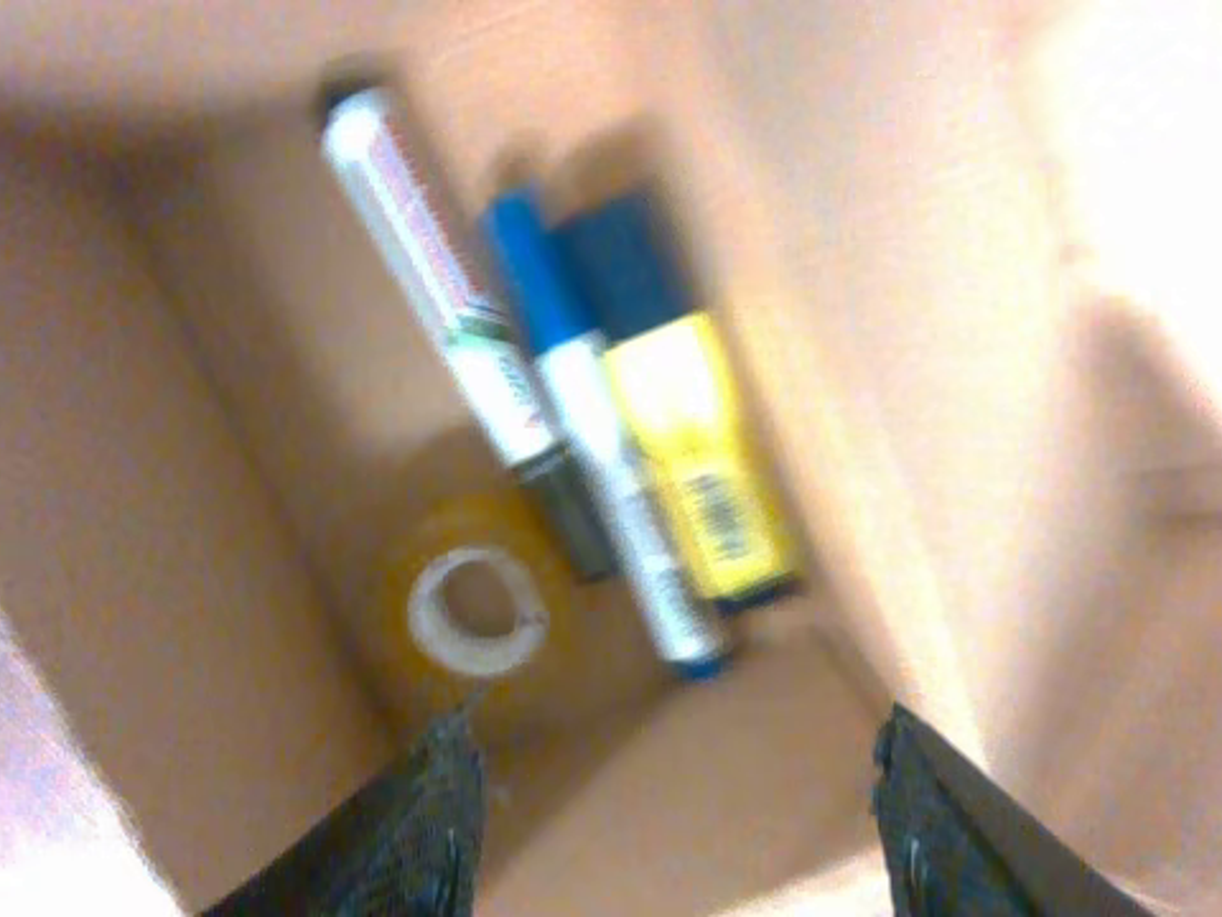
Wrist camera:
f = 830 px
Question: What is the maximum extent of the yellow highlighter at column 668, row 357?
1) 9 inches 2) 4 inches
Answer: 2

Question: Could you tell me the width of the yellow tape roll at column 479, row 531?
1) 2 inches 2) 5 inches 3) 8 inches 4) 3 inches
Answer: 1

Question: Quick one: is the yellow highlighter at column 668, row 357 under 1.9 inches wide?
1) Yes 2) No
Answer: 1

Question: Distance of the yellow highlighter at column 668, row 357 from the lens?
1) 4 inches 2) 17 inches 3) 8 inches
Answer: 3

